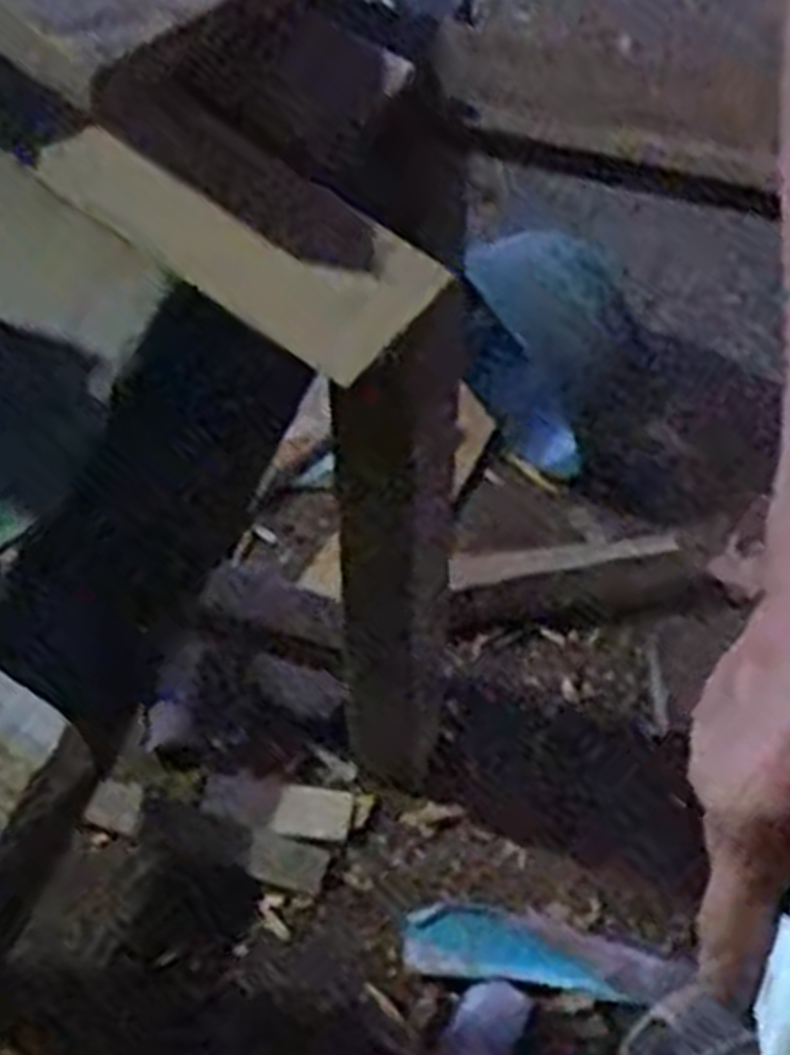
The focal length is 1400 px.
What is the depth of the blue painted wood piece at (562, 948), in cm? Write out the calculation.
Opposite edges: (400, 933), (688, 973)
Physical size: about 21.4 cm
Size in the image = sqrt((688 - 400)^2 + (973 - 933)^2) = 291 px
Depth = focal length * physical size / size in the image = 1400 * 21.4 / 291 = 103.0 cm
